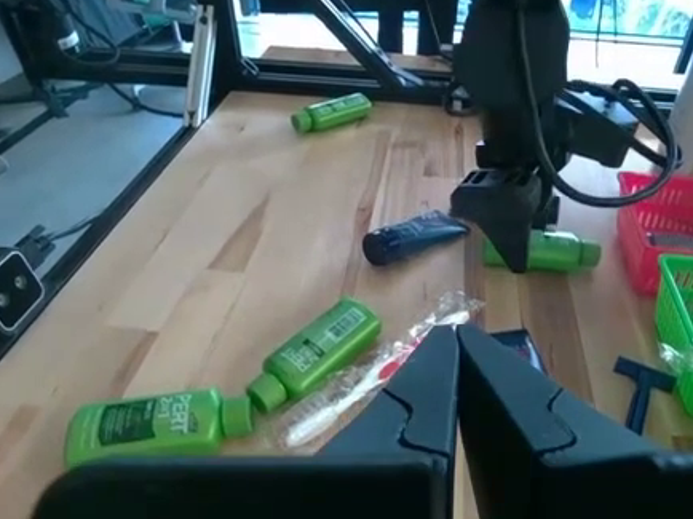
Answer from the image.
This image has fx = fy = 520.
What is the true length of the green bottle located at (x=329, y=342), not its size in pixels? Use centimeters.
9.8 cm
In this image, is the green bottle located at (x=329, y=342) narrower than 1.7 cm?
Nope
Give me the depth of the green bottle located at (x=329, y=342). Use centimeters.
34.1 cm
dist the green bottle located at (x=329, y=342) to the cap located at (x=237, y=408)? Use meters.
0.070 m
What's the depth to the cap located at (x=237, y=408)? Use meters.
0.303 m
